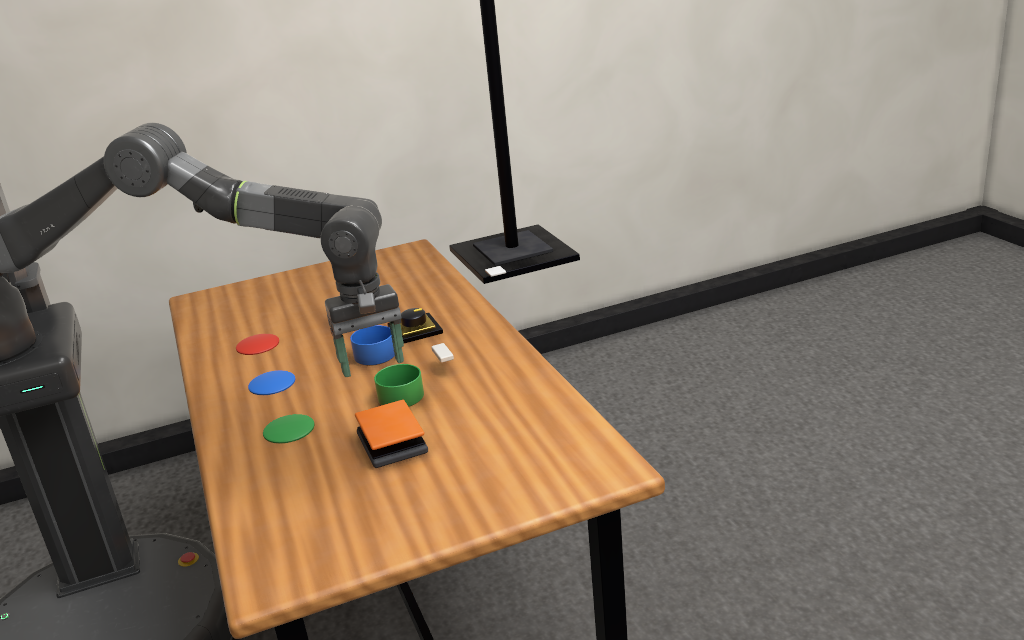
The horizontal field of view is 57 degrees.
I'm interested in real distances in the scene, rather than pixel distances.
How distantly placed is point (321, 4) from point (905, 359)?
2.24 m

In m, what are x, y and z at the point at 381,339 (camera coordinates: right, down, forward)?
(-0.281, 0.042, 2.033)

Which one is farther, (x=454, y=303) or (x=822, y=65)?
(x=822, y=65)

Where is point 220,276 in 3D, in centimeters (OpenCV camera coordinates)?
(-93.8, -14.0, 303.6)

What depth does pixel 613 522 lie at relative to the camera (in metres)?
1.59

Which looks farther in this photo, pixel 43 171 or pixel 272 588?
pixel 43 171

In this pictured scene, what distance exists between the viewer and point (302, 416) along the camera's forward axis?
179.6cm

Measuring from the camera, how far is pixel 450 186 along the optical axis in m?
3.22

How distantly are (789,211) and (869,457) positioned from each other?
1.36 meters

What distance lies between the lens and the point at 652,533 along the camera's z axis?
2.54 m

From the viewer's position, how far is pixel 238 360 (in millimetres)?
2047

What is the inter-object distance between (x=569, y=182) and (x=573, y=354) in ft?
2.06

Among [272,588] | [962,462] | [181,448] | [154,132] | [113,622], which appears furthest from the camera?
[181,448]

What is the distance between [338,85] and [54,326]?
1397 mm

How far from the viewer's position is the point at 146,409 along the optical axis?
3.11 meters

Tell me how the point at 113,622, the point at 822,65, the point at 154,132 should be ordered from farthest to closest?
the point at 822,65 → the point at 113,622 → the point at 154,132

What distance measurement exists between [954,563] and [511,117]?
75.07 inches

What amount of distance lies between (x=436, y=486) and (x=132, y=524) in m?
1.62

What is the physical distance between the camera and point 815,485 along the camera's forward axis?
265.3 centimetres

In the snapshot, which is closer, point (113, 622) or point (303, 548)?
point (303, 548)

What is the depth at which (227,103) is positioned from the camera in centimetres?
284.6

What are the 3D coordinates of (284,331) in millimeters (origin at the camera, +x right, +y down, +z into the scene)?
(-520, 26, 2157)

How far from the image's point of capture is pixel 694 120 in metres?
3.49
